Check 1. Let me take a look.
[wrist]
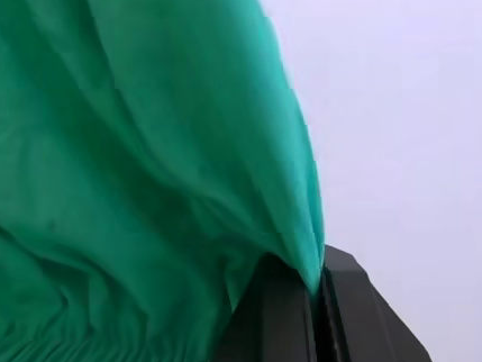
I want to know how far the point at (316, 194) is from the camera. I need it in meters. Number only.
0.075
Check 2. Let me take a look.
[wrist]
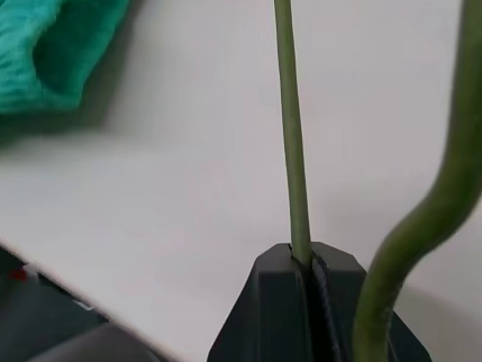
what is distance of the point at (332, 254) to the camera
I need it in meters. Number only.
0.082
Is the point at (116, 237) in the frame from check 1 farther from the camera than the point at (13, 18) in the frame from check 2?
No.
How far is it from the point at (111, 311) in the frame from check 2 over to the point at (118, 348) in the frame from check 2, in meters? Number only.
0.196
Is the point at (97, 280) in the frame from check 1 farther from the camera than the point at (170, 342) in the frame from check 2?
No.
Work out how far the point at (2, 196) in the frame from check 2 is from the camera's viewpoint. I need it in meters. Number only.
0.174
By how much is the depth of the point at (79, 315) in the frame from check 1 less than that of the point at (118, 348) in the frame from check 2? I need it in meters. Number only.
0.214
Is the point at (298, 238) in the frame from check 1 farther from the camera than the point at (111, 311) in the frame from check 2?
No.
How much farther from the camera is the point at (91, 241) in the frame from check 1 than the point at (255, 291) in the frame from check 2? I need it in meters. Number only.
0.034
